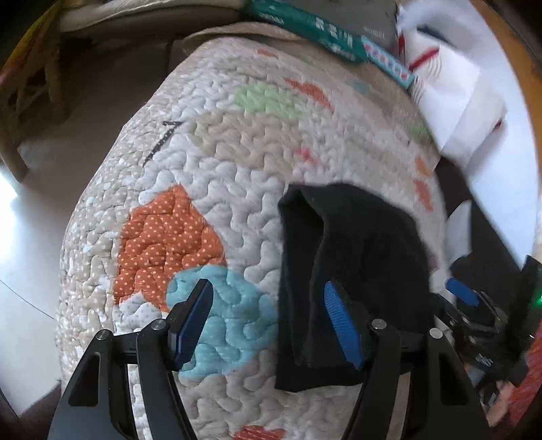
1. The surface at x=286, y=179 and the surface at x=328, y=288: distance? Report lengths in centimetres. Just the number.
12.3
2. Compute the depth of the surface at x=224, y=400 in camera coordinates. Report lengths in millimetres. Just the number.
109
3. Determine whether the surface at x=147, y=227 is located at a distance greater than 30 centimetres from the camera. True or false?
False
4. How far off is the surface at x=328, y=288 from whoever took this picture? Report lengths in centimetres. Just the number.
11.1
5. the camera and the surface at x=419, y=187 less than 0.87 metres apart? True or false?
True
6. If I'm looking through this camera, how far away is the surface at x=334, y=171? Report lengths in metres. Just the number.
0.252
